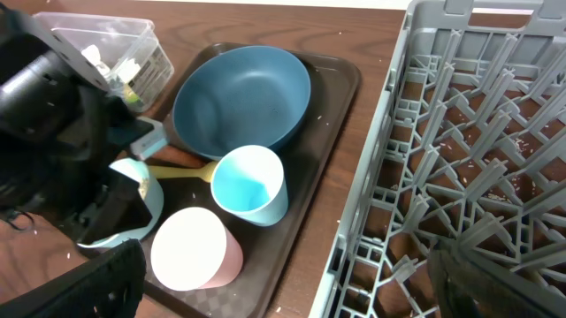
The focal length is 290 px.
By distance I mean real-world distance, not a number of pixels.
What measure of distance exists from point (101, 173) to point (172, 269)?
0.365ft

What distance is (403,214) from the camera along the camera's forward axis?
0.320 meters

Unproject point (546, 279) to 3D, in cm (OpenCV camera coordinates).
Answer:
(24.7, 11.3, 26.4)

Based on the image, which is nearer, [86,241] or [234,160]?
[86,241]

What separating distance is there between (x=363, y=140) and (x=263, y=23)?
12.76 inches

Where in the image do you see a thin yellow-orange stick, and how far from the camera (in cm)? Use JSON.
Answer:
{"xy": [179, 173], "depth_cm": 40.9}

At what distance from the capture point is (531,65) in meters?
0.366

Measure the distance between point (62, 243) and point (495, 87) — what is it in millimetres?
587

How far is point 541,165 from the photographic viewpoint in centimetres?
29.6

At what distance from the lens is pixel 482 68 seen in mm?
383

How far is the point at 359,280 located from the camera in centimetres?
29.8

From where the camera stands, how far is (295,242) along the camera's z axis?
337 millimetres

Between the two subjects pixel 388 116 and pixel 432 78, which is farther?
pixel 432 78

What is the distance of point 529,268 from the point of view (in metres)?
0.263

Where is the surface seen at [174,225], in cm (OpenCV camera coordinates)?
(-10.4, 6.7, 28.3)

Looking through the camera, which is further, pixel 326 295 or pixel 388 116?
pixel 388 116

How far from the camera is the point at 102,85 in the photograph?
8.70 inches

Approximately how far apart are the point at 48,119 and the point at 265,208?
18.8cm
